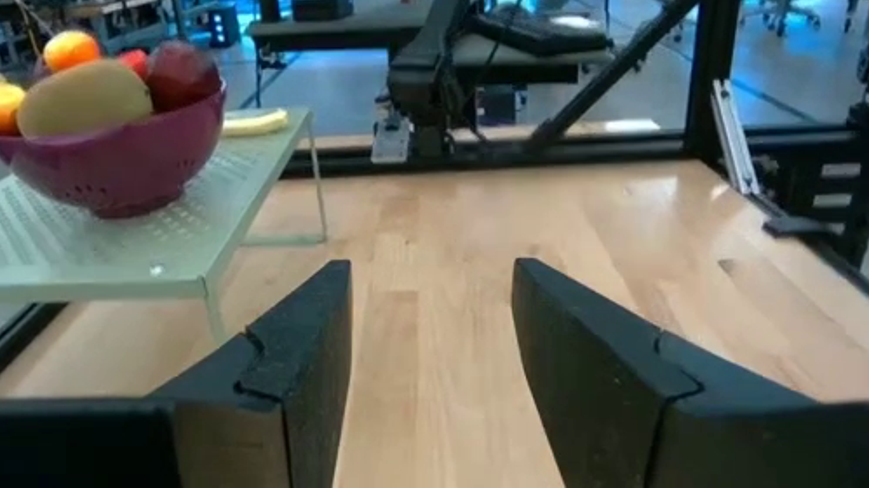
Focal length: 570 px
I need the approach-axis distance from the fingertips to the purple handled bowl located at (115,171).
About 204 millimetres, forward only.

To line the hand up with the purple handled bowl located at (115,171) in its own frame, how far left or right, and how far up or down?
Move the gripper 159 millimetres left and 49 millimetres down.

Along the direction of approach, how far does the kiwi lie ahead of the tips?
It's 205 millimetres.

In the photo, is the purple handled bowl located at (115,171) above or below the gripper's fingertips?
The purple handled bowl located at (115,171) appears above the gripper's fingertips in the photo.

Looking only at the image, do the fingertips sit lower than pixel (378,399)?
No.

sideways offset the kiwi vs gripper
Just about 168 millimetres left.

